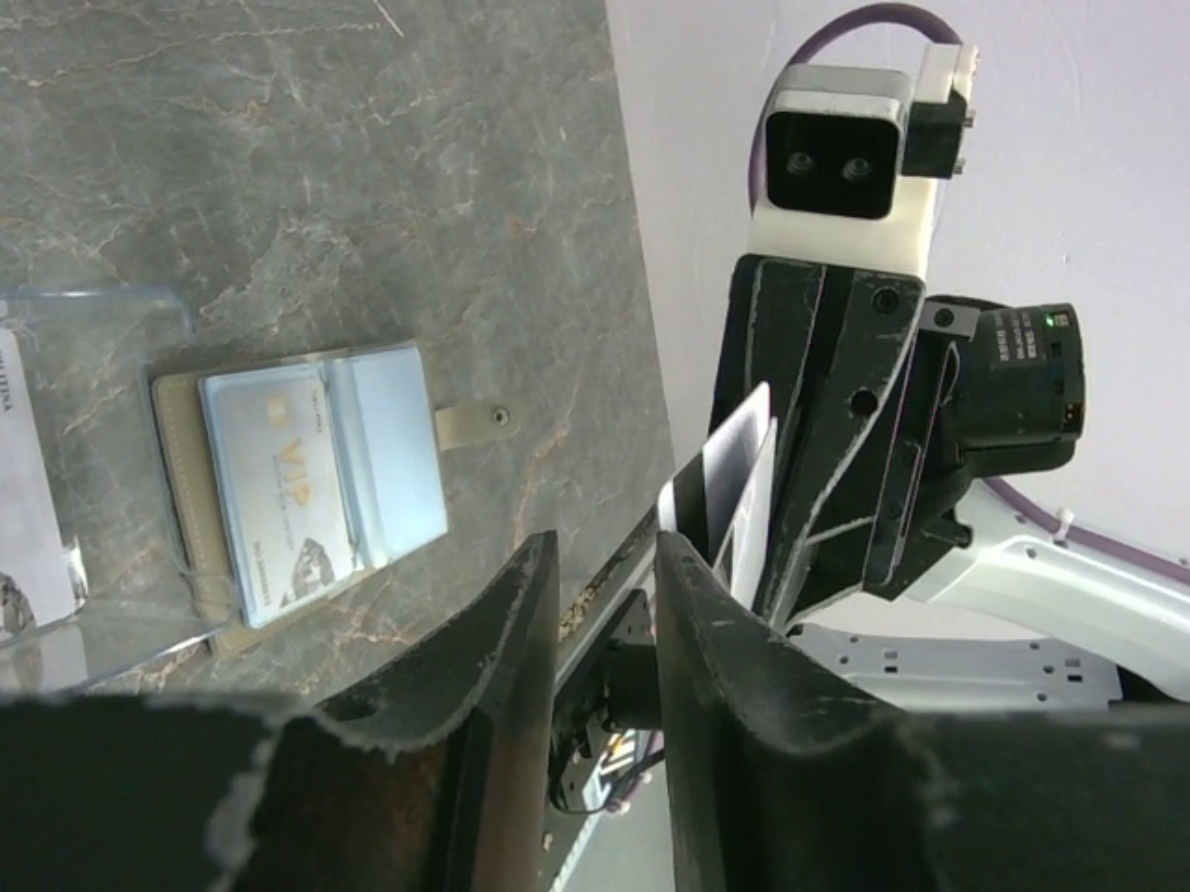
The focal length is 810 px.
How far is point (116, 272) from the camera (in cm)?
26.5
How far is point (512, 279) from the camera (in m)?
0.52
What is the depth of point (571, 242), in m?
0.62
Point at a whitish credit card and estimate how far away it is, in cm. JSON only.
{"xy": [266, 409], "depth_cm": 30.9}
